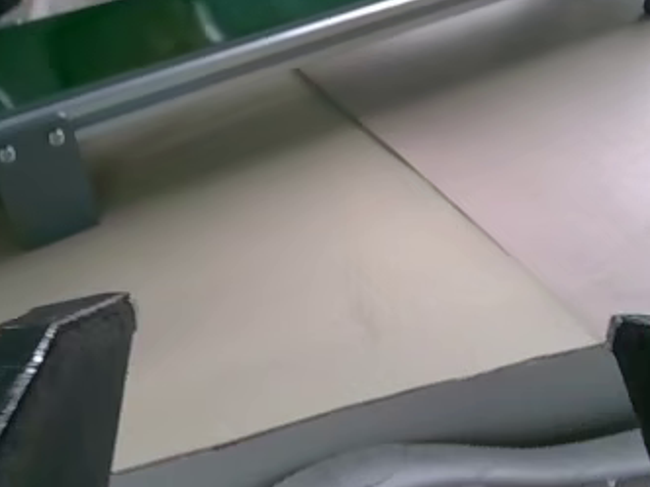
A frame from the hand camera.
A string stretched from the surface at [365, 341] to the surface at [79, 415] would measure 23.6 cm.
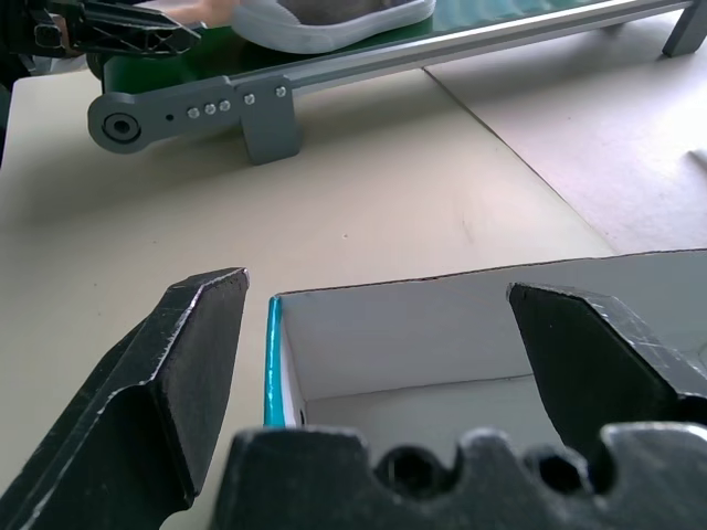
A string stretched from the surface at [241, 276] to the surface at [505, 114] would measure 34.5 cm.
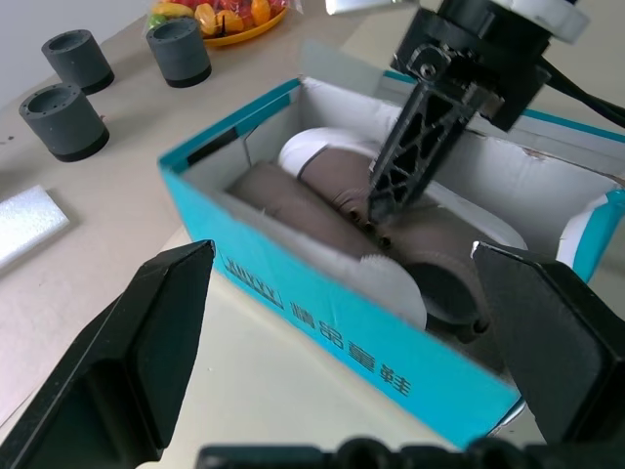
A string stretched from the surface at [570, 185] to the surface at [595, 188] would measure 1.1 cm.
